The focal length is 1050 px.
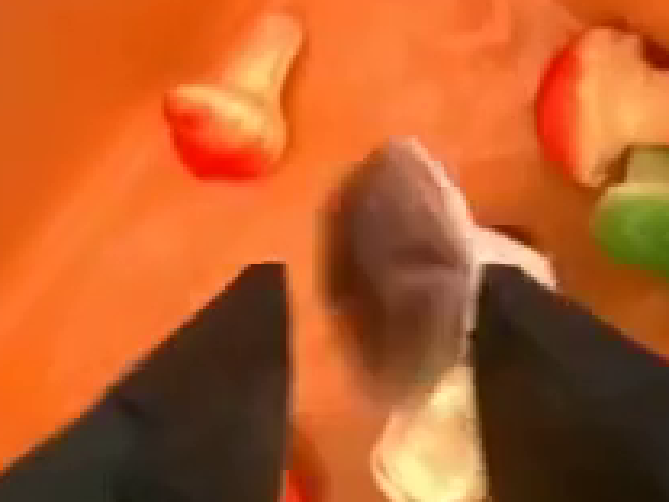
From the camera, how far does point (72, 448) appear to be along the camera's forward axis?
0.225 ft

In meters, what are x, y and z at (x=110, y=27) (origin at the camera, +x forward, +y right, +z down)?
(0.203, -0.045, -0.045)

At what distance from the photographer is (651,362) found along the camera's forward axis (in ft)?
0.27

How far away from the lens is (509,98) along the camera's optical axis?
8.80 inches

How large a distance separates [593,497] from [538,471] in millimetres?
10

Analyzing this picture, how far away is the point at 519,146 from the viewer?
0.735 feet

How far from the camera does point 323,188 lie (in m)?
0.23

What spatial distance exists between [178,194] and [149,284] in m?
0.02

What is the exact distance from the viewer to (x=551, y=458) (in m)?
0.08

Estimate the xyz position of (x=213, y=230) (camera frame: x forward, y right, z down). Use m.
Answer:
(0.238, -0.028, -0.005)

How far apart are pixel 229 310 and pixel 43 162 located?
5.53 inches

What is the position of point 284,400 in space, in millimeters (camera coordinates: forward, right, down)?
(96, -5, 13)

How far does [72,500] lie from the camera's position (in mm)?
62

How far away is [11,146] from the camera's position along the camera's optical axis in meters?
0.21

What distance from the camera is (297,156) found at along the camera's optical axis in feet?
0.77
